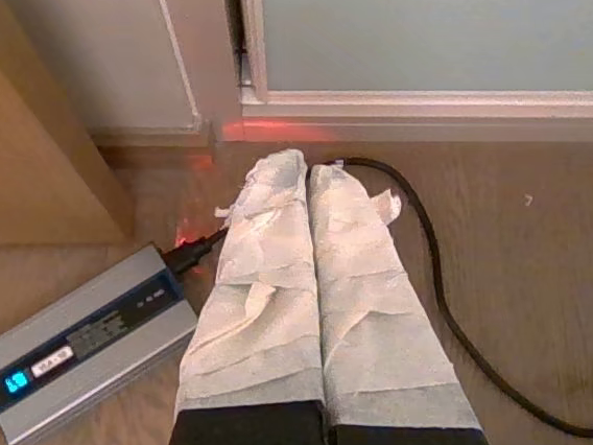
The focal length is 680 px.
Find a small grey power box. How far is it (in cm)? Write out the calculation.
Pixel: (50, 368)
Opposite edges: (56, 302), (111, 392)
Size in pixels = √((111 − 56)² + (392 − 302)²) = 105 px
True size ≈ 10.6 cm
Depth = focal length × true size ÷ size in pixels = 680 × 10.6 ÷ 105 = 68.6 cm
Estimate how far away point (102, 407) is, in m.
0.70
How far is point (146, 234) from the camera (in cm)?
76.6
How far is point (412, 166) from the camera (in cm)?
77.1
